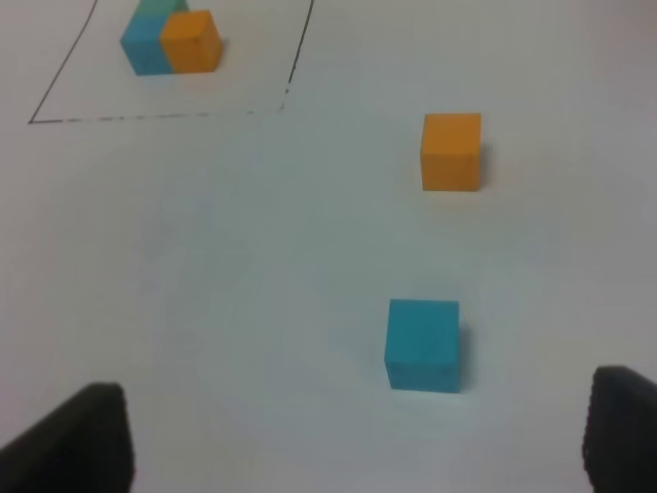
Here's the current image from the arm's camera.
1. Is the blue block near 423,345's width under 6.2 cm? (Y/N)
Y.
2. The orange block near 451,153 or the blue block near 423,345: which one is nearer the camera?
Pretty sure it's the blue block.
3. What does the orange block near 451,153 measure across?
I'd say 4.0 cm.
